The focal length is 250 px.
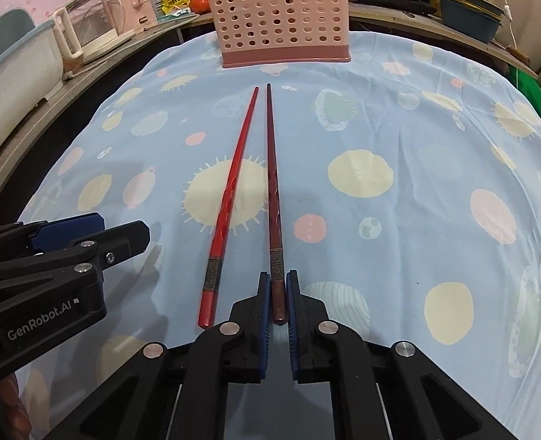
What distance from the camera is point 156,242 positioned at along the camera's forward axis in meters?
0.155

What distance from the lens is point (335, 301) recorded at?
119mm

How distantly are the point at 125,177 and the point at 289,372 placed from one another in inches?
8.18

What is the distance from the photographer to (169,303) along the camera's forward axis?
0.129 m

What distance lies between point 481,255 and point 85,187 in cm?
34.2

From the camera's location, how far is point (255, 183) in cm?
17.0

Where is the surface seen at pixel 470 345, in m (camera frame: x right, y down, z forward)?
(0.107, 0.068, 0.087)

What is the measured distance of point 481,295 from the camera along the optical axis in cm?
9.9

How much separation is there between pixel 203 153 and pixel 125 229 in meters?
0.103

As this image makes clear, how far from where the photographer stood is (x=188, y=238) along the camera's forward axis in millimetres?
152

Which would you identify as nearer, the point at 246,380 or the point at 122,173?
the point at 246,380

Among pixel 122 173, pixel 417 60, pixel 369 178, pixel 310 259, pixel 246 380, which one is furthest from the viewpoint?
pixel 417 60

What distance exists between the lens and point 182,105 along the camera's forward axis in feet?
0.840

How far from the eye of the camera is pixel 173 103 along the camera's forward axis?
0.264 metres

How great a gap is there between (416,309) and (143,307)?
15.4cm

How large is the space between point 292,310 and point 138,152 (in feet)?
0.716

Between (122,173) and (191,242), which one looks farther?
(122,173)

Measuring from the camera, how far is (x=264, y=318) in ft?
0.276

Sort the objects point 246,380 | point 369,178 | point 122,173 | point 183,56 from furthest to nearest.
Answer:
point 183,56, point 122,173, point 369,178, point 246,380

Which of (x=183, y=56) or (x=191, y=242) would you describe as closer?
(x=191, y=242)

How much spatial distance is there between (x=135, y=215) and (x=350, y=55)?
0.344 metres

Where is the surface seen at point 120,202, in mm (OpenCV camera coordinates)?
(-128, -15, 183)

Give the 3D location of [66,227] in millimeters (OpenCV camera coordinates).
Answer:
(-132, 5, 120)
